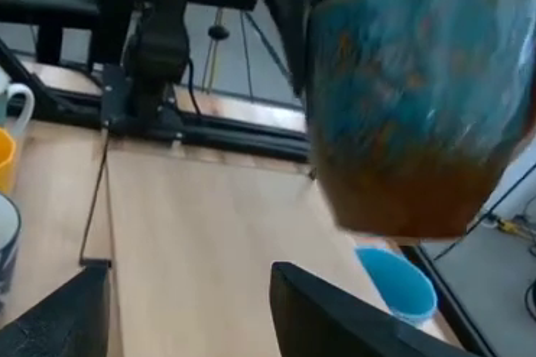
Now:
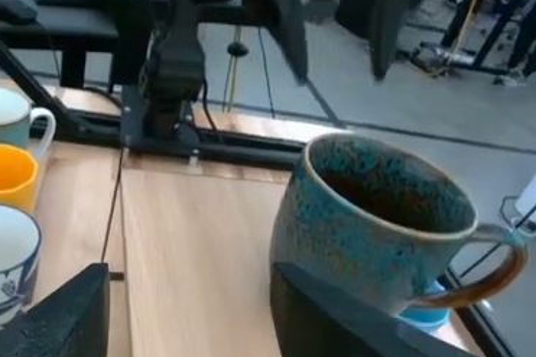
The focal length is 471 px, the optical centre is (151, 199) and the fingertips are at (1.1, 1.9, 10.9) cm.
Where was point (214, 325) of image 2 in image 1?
[207, 319]
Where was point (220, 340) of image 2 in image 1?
[214, 335]
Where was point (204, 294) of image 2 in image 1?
[196, 285]
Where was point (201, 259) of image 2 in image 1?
[191, 248]
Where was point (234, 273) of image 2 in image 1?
[226, 265]
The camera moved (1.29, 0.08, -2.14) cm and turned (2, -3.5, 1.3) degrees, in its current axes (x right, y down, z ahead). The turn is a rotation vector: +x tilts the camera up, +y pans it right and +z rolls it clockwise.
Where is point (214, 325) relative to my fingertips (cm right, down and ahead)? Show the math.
Same point in image 1: (207, 319)
Lens distortion: small
With the camera's turn undone = (207, 319) rotated by (-2, 3.5, -1.3) degrees = (240, 336)
Disparity in x = 240 − 214 = 26 px
Pixels from centre = 240 − 151 = 89 px
Depth = (focal length × move right − pixels from centre × move ahead) ÷ disparity = (471 × 1.29 − 89 × (-2.14)) ÷ 26 = (607.59 − (-190.46)) ÷ 26 = 798.05 ÷ 26 = 30.7 cm
Right of the camera = (x − centre x) × depth ÷ focal length = (214 − 151) × 30.7 ÷ 471 = 4.1 cm
Down from the camera = (y − centre y) × depth ÷ focal length = (325 − 199) × 30.7 ÷ 471 = 8.2 cm
From the fingertips = (right, down, depth) − fingertips = (4.1, 8.2, 30.7) − (1.1, 1.9, 10.9) = (3.0, 6.3, 19.8) cm
Would closing now pinch that exact spot? no
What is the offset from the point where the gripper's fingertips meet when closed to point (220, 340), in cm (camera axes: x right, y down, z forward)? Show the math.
Same point in image 1: (214, 335)
Lens distortion: small
With the camera's turn undone = (214, 335) rotated by (-2, 3.5, -1.3) degrees = (248, 353)
Disparity in x = 248 − 220 = 28 px
Pixels from centre = 248 − 151 = 97 px
Depth = (focal length × move right − pixels from centre × move ahead) ÷ disparity = (471 × 1.29 − 97 × (-2.14)) ÷ 28 = (607.59 − (-207.58)) ÷ 28 = 815.17 ÷ 28 = 29.1 cm
Right of the camera = (x − centre x) × depth ÷ focal length = (220 − 151) × 29.1 ÷ 471 = 4.3 cm
Down from the camera = (y − centre y) × depth ÷ focal length = (340 − 199) × 29.1 ÷ 471 = 8.7 cm
From the fingertips = (right, down, depth) − fingertips = (4.3, 8.7, 29.1) − (1.1, 1.9, 10.9) = (3.2, 6.8, 18.2) cm
Would closing now pinch that exact spot? no
